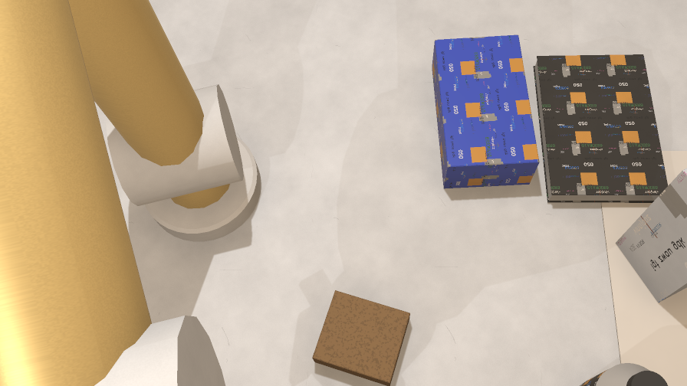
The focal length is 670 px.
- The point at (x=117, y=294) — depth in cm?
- 28.6 cm
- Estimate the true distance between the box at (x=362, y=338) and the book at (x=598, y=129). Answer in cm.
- 36.7 cm
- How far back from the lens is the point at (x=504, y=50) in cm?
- 78.7 cm
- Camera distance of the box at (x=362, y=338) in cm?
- 69.2 cm
